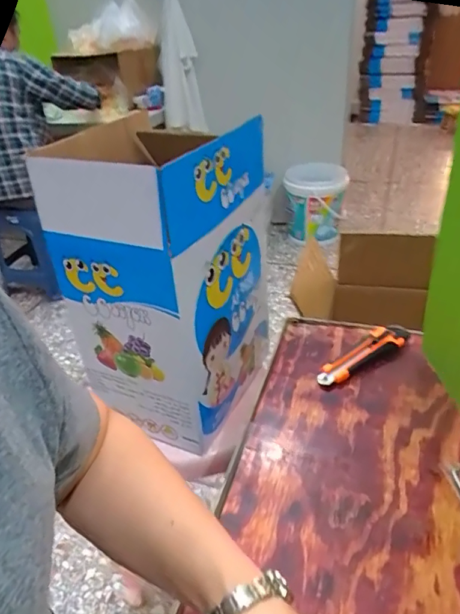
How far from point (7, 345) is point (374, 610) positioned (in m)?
0.36

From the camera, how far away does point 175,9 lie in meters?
2.31

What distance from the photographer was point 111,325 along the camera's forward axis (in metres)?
0.71

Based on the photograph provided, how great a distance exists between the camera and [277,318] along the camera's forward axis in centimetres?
187.1

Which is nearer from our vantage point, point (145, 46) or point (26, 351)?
point (26, 351)

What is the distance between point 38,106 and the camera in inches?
77.00

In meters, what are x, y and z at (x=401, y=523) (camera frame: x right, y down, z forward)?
(0.166, 0.209, 0.456)

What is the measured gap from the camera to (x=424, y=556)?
427 millimetres

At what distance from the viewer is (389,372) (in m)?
0.64

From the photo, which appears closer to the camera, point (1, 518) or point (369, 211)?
point (1, 518)

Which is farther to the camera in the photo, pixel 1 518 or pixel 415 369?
pixel 415 369

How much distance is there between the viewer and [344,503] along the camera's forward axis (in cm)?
47.6

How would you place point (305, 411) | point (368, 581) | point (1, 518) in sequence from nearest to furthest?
point (1, 518) → point (368, 581) → point (305, 411)

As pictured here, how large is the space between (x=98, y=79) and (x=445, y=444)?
8.126 ft

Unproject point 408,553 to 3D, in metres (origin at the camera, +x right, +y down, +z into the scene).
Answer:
(0.162, 0.223, 0.428)

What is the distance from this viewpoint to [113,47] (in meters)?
2.38

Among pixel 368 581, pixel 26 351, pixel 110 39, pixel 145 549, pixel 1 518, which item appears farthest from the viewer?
pixel 110 39

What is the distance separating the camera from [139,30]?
2.50 meters

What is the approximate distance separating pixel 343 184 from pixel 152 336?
162.8 cm

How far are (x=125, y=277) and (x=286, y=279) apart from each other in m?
1.52

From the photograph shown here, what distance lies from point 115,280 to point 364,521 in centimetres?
42.5

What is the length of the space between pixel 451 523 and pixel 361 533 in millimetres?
85

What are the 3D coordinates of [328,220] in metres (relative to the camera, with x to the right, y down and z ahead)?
(0.461, -0.407, 2.215)
